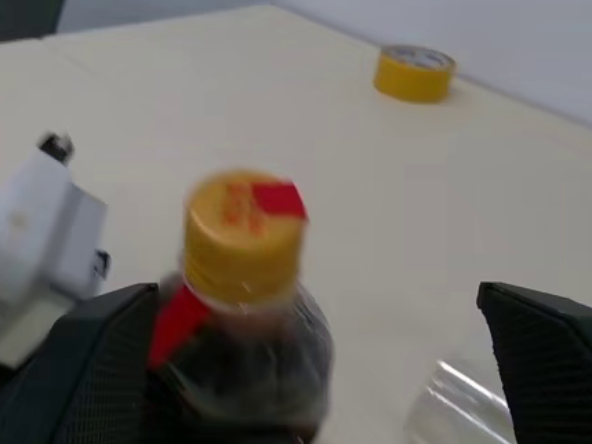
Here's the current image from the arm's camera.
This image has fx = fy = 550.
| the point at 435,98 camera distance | 59.2 cm |
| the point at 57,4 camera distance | 77.3 cm |
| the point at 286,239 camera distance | 11.7 cm |
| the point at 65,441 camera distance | 5.9 cm |
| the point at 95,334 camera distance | 7.3 cm |
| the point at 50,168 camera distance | 13.5 cm |
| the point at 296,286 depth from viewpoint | 13.0 cm |
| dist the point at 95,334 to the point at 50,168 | 7.7 cm |
